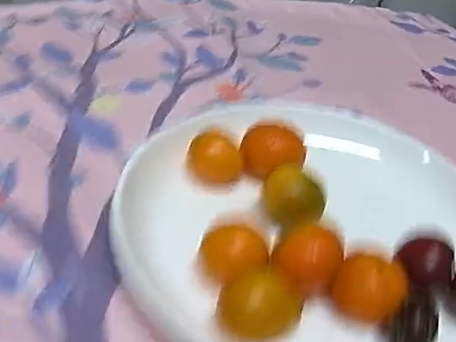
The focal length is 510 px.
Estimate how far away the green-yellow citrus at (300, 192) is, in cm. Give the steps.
True size ≈ 3.8 cm
Endpoints: (264, 206), (321, 185)
Size in pixels = √((321 - 264)² + (206 - 185)²) = 61 px
Depth = focal length × true size / size in pixels = 510 × 3.8 / 61 = 31.8 cm
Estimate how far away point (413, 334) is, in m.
0.235
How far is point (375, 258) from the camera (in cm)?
25.9
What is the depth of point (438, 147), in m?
0.425
